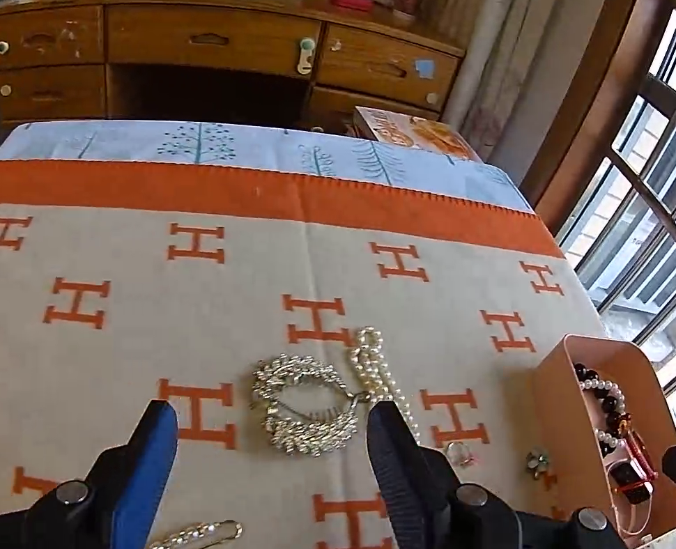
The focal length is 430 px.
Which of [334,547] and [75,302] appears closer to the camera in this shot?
[334,547]

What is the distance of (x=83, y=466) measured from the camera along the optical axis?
0.190 metres

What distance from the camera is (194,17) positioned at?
793 mm

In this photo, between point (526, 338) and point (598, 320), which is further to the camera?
point (598, 320)

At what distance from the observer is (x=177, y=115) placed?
101.1cm

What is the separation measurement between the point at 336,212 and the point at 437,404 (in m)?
0.202

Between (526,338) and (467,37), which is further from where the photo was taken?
(467,37)

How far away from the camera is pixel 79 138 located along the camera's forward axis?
15.82 inches

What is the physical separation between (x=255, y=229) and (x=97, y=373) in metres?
0.180

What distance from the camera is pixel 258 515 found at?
0.203m

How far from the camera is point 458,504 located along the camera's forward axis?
2.91 inches

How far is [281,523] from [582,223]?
98.3 centimetres

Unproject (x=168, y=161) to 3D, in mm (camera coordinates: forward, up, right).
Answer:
(403, 119, -169)

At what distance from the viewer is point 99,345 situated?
0.245 metres

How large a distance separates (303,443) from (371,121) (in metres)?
0.711

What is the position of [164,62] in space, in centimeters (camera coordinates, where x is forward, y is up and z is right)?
(85.6, 50.6, -38.2)

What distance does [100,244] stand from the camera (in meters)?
0.304
